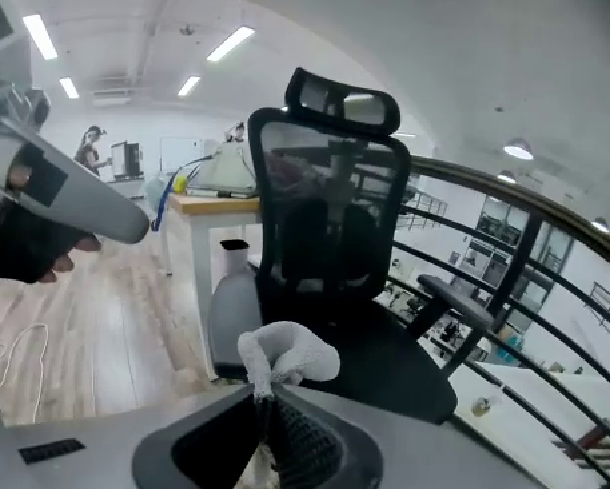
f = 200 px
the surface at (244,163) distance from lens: 0.685 m
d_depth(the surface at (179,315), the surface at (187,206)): 0.611 m
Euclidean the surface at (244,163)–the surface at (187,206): 0.335 m
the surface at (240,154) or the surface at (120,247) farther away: the surface at (120,247)
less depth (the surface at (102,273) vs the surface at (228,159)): the surface at (228,159)
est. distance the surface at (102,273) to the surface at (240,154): 1.757 m
